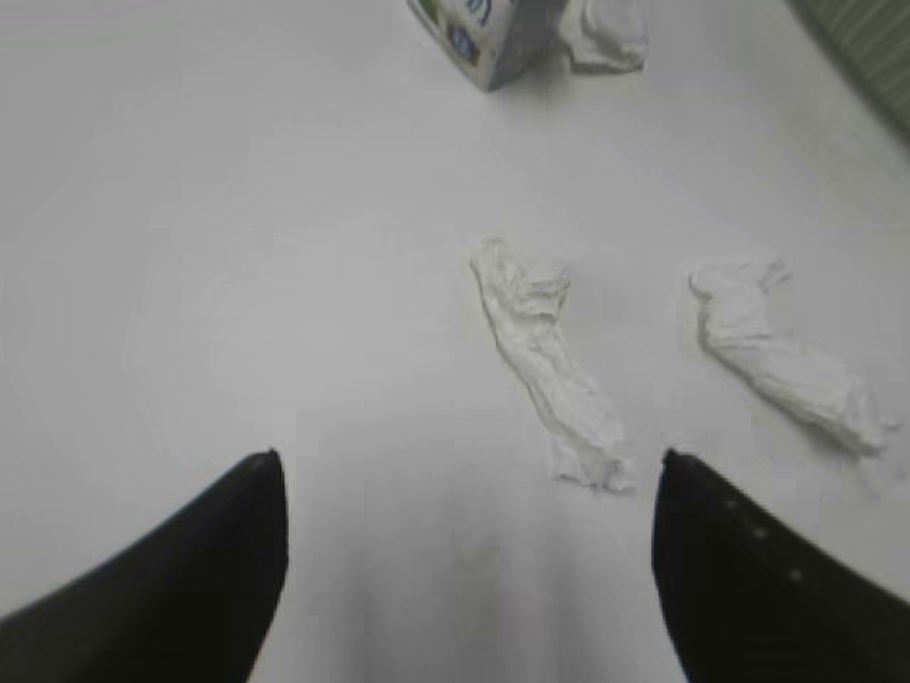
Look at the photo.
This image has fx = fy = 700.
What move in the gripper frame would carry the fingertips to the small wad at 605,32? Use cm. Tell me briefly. You'd move 7 centimeters right, 8 centimeters up and 26 centimeters forward.
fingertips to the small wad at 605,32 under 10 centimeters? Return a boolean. False
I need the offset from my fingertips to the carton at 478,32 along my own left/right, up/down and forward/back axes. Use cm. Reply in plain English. 0 centimeters right, 8 centimeters up and 23 centimeters forward in the gripper frame.
